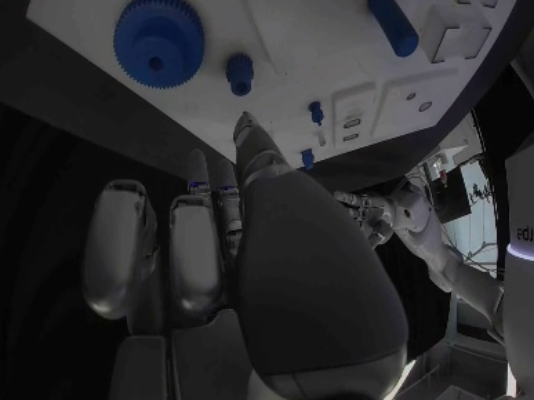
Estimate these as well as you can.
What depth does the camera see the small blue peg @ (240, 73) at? The camera is 13 centimeters from the small blue peg @ (240, 73).
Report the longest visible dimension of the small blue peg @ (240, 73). around 3 centimeters
